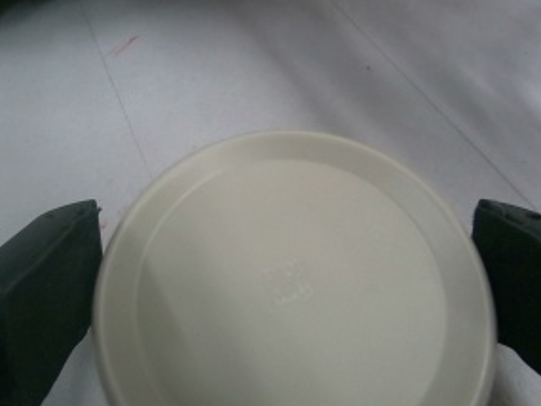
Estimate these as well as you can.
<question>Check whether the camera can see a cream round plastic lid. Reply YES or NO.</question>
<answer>YES.</answer>
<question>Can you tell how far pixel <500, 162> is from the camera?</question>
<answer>Roughly 12.5 cm.</answer>
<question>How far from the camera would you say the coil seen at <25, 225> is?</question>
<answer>No coil visible.</answer>
